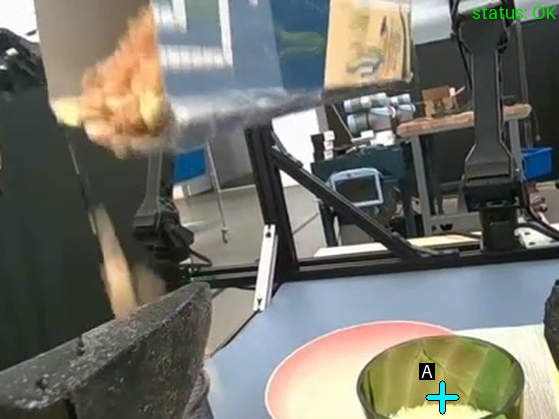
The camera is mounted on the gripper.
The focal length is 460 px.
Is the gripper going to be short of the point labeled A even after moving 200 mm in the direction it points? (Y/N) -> N.
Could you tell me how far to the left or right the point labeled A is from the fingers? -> 60 mm to the right.
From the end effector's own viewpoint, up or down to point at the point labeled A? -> Down.
